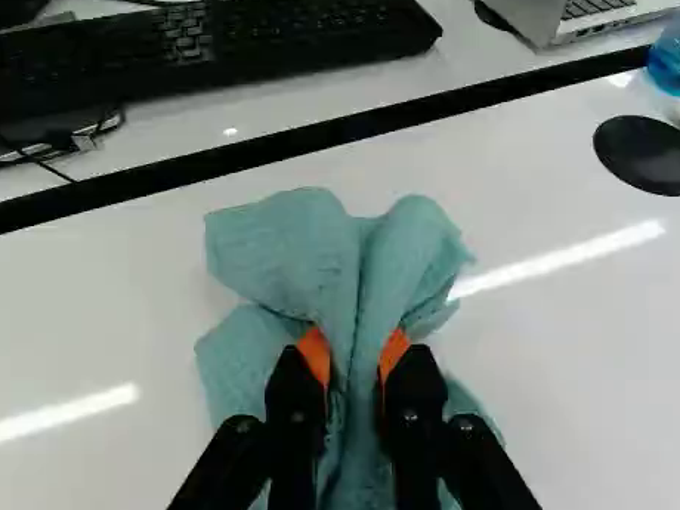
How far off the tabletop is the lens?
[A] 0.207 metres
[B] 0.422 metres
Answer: A
